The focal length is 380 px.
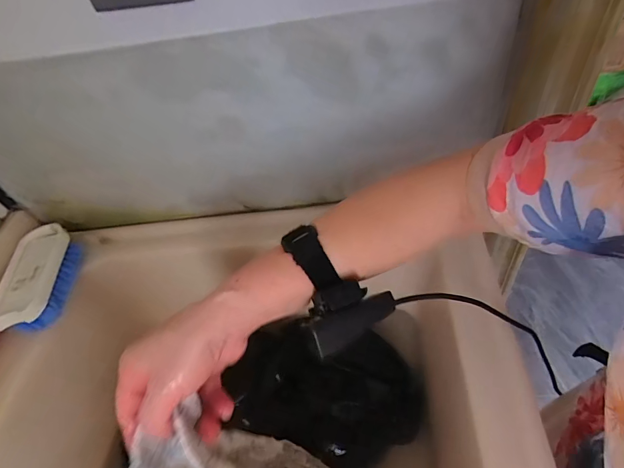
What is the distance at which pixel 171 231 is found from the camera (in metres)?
0.555

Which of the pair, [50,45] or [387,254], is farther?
[50,45]

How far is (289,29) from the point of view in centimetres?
35.3

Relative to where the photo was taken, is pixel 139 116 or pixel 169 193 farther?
pixel 169 193

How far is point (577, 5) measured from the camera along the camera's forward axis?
0.291 m

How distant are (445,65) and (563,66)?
0.361ft

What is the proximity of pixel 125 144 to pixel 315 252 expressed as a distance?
30.4cm

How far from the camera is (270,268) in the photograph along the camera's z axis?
28.4 cm

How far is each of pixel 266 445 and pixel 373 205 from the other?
0.295m

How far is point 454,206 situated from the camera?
10.90 inches

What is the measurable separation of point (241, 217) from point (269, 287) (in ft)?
0.899

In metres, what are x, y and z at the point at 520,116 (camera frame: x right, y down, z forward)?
(0.226, -0.128, 0.389)

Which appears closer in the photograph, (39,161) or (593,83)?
(593,83)

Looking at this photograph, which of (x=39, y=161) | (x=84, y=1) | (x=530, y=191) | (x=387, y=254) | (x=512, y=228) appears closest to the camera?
(x=530, y=191)

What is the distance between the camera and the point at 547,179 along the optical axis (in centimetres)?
20.8

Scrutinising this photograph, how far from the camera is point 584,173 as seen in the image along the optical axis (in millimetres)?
191

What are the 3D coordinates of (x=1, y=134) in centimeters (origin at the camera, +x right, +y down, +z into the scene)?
(-34.5, -11.2, 46.3)

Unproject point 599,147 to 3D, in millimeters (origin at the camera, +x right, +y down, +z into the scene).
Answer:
(153, -46, 187)

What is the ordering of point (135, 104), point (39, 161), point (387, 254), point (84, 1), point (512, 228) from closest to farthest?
point (512, 228)
point (387, 254)
point (84, 1)
point (135, 104)
point (39, 161)

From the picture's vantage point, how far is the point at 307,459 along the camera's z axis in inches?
18.33

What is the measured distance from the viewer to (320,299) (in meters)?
0.275

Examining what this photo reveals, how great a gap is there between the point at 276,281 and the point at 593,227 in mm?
208

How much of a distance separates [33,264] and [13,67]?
0.775 ft
